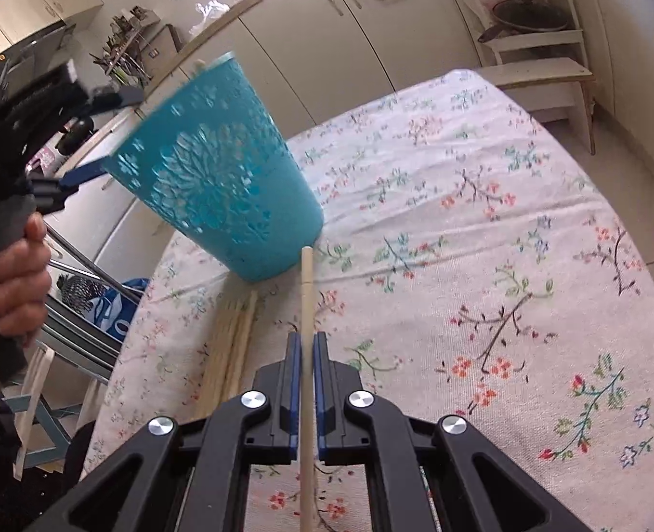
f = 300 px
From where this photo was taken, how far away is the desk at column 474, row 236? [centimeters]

16.8 cm

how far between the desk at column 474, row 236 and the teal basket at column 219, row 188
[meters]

0.165 m

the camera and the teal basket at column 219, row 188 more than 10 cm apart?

yes

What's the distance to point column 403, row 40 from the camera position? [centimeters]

80.3 cm

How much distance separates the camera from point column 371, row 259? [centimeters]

20.2 cm

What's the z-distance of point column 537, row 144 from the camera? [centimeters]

17.6 cm

